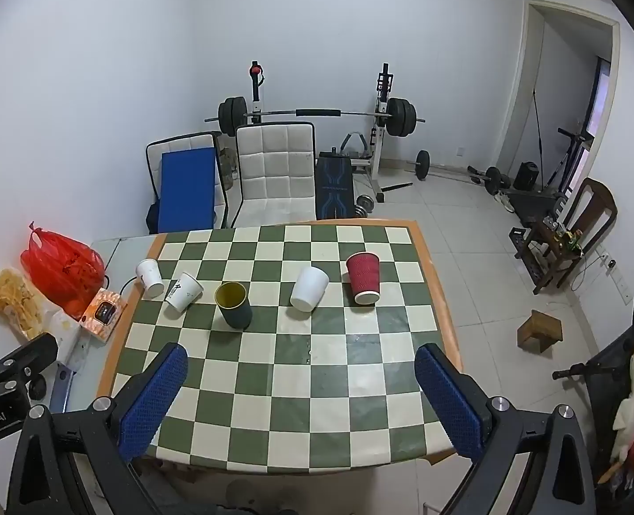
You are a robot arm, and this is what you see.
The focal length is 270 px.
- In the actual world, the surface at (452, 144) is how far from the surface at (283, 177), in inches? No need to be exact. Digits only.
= 80
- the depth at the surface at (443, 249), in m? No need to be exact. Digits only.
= 1.85
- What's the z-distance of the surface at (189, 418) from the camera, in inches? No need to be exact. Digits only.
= 18
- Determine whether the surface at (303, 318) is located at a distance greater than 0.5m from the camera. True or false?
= True.
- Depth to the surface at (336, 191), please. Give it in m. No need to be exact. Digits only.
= 1.97
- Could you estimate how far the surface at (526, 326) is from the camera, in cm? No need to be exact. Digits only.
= 127
